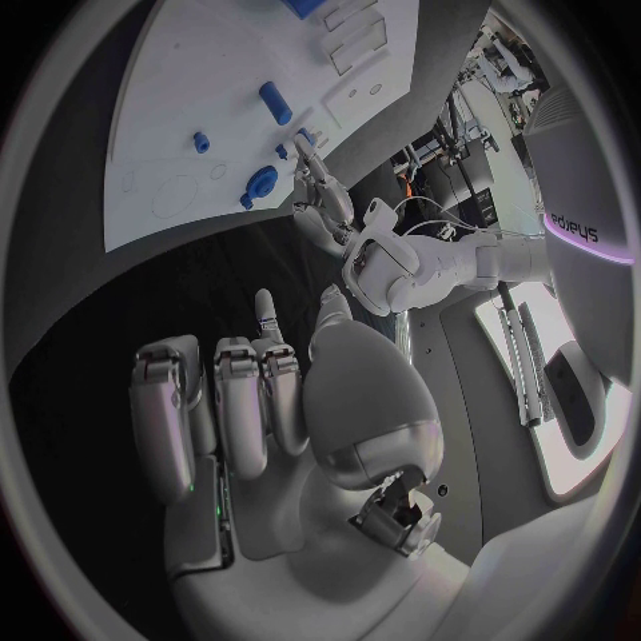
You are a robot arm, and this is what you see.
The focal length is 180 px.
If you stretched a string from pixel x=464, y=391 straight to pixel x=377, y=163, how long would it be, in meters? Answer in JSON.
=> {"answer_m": 1.670}
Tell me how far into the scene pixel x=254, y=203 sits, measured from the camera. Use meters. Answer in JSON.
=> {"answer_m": 0.334}
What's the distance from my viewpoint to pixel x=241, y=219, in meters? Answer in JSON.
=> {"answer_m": 0.362}
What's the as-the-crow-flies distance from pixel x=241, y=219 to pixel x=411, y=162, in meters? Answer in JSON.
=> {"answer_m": 1.594}
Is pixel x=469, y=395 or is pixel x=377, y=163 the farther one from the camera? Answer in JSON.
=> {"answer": "pixel x=469, y=395"}
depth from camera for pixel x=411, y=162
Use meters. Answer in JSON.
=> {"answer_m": 1.199}
